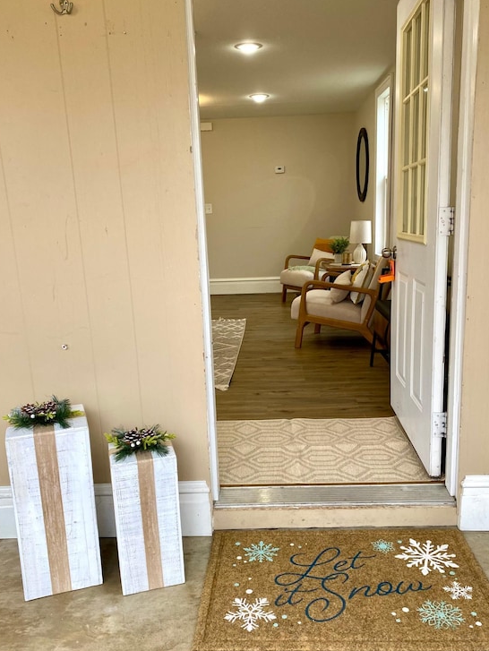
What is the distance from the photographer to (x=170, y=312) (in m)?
2.21

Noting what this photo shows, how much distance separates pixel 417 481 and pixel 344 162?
6.56 meters

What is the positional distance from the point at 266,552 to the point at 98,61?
74.2 inches

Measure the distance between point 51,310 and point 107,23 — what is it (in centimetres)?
104

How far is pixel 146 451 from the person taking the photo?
200 cm

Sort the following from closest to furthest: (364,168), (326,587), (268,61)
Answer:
(326,587), (268,61), (364,168)

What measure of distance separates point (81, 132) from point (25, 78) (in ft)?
0.86

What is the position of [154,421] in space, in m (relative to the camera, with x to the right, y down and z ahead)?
(-0.36, 0.38, 2.29)

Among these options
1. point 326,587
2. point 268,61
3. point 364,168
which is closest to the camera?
point 326,587

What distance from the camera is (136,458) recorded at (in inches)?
77.1

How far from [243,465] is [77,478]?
912 millimetres

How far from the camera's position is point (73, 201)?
2154 mm

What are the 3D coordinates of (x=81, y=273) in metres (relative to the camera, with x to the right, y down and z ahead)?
(-0.62, -0.20, 2.21)

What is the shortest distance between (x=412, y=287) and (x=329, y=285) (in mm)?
2164

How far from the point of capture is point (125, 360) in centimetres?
226

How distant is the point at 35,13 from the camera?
2045mm

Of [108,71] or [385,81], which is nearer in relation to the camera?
[108,71]

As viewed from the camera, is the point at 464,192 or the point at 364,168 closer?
the point at 464,192

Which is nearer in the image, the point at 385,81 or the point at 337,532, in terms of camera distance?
the point at 337,532

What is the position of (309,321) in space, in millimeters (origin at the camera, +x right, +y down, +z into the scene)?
(576, -38, 5078)

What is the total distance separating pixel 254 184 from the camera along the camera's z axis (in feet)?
27.6

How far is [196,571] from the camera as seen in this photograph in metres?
2.08

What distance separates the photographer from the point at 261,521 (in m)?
2.32
